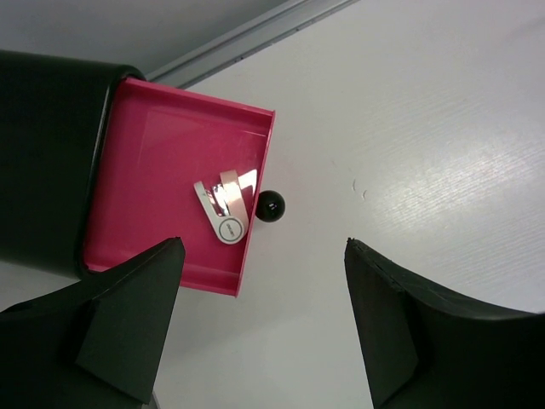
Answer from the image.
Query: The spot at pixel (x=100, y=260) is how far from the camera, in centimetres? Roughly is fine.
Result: 29 centimetres
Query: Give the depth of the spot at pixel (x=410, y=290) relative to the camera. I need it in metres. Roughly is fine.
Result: 0.08 metres
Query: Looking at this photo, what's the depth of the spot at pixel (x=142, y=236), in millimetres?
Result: 310 millimetres
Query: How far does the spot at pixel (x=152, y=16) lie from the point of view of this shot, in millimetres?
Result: 412 millimetres
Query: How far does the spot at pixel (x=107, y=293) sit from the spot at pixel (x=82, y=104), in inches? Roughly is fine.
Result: 10 inches
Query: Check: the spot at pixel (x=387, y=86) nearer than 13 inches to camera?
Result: No
